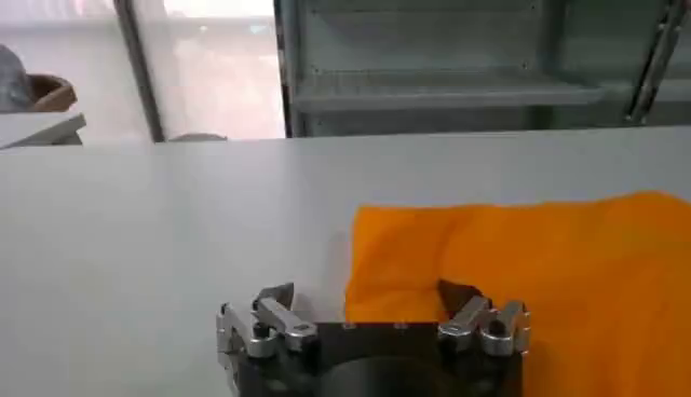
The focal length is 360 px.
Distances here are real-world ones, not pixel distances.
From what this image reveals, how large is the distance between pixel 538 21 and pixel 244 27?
110.9cm

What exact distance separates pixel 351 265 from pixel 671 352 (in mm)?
180

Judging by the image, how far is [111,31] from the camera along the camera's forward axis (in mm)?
1438

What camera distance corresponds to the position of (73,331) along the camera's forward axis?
20.7 cm

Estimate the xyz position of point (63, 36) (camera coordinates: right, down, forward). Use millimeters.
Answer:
(-1158, -682, 1444)

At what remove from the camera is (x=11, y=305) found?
0.744 feet

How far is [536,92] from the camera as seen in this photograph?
1045mm

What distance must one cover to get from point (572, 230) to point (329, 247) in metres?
0.190

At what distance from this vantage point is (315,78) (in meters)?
1.249

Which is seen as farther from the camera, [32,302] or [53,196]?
[53,196]

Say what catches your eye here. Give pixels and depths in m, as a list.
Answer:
- T-shirt (540,281): 0.232 m

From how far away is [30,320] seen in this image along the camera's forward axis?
8.48 inches

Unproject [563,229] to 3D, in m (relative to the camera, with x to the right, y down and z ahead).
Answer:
(0.169, 0.021, 0.277)

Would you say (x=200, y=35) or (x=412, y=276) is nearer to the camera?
(x=412, y=276)

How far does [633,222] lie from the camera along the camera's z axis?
0.281m

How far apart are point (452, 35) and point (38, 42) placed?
165.8 centimetres

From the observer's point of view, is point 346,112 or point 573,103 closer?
point 573,103

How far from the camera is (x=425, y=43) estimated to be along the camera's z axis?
129.1 centimetres
